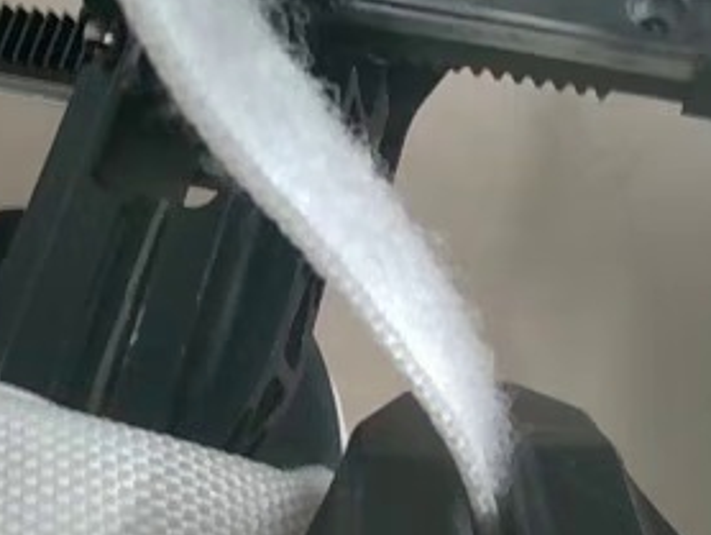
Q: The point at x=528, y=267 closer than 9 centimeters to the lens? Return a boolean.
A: False
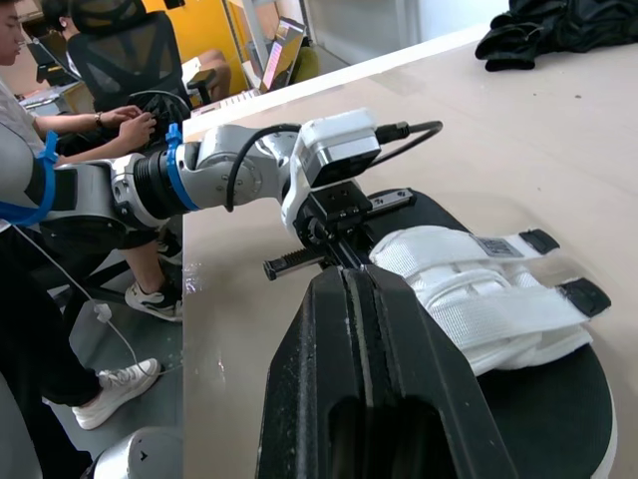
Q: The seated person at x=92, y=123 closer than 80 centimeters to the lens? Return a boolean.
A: False
